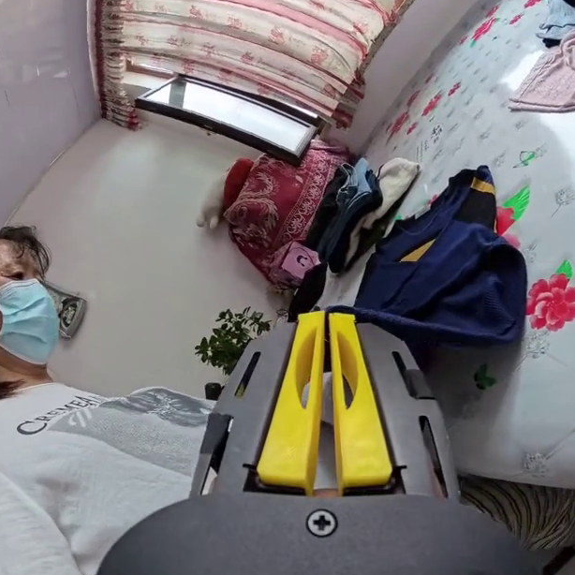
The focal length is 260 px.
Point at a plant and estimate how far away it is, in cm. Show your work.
Location: (225, 346)
Edge pixels: (207, 363), (254, 311)
Span in the image = √((254 − 207)² + (363 − 311)²) = 70 px
True span ≈ 40.5 cm
Depth = focal length × true span ÷ span in the image = 260 × 40.5 ÷ 70 = 150.4 cm
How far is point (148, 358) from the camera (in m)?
1.654
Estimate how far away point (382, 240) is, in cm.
86.8
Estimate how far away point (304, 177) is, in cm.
179.4
